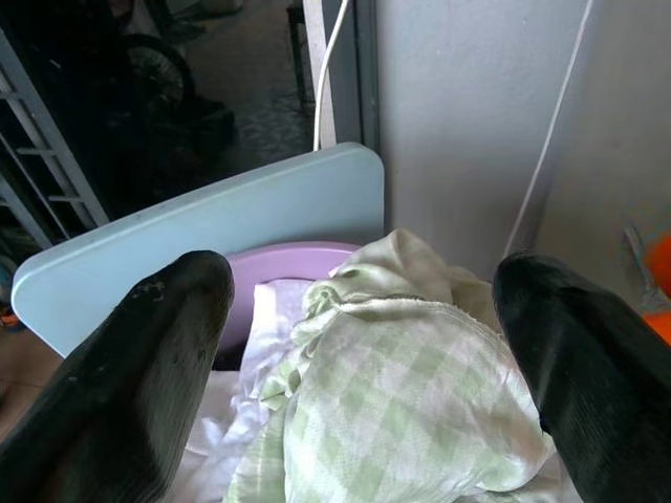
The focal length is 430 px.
Input: Of the two, pixel 155,314 and the green-checked cloth at 399,419, which is closest to the camera? Tell me briefly.
Output: It's pixel 155,314.
Input: Distance, the green-checked cloth at 399,419 to pixel 543,148? Tell me briefly.
Output: 0.729 m or so.
Input: Along the viewing direction, how far away is pixel 546,423? Tell me briefly.
Output: It's about 0.083 m away.
Input: So how far away from us is pixel 543,148 in this picture? Tell me briefly.
Output: Roughly 0.774 m.
Input: Which is closest to the camera between pixel 47,315 and pixel 36,136? Tell me briefly.
Output: Pixel 47,315 is in front.
Input: What distance is pixel 252,375 from the camera at? Tell me briefly.
Output: 0.368 m from the camera.
Input: In this image, is pixel 239,218 over 0.9 m away from the camera? (yes/no)
Output: No
Input: How far are pixel 546,423 and pixel 47,315 from each other? Tell me briefly.
Output: They're about 0.400 m apart.
